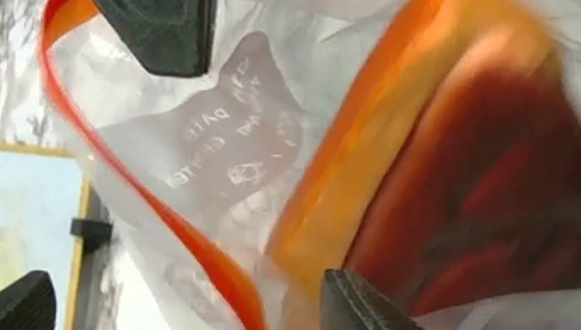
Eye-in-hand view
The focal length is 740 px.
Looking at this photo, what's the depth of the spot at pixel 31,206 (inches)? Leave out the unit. 21.5
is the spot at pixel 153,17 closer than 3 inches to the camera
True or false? false
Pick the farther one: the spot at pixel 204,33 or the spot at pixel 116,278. spot at pixel 116,278
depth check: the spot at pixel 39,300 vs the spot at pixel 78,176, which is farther spot at pixel 78,176
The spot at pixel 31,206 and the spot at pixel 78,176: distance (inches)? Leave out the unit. 1.7
